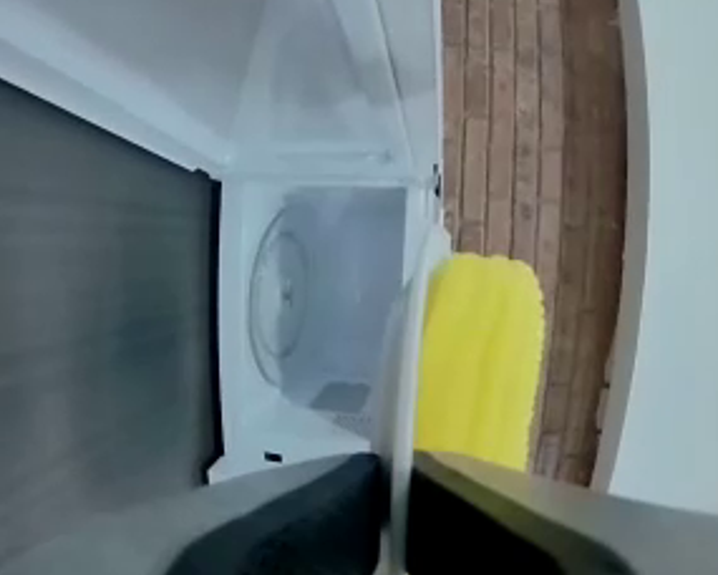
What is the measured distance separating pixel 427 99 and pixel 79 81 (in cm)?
22.5

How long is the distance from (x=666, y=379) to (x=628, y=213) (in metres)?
0.361

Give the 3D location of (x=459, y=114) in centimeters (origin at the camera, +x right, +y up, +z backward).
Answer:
(22.4, 39.2, -79.2)

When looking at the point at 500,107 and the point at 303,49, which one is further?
the point at 500,107

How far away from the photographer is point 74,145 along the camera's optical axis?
0.229m

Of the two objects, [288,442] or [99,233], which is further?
[288,442]

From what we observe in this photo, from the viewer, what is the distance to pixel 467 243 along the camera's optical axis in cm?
81.7

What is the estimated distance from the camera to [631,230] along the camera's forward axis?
2.188 ft

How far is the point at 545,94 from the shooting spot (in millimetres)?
746

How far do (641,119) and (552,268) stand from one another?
0.374 metres

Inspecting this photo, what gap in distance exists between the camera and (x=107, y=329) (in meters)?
0.283

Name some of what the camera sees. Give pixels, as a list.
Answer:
- plate (401, 356)
- corn (482, 361)

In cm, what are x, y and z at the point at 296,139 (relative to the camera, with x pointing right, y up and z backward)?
(-5.5, 12.5, -30.9)

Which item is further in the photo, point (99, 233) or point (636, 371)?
point (636, 371)

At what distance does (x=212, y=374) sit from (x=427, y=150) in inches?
13.43

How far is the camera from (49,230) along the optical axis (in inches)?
8.73

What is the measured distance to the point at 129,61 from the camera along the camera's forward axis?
0.185 m

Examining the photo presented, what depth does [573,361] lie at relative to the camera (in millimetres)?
791
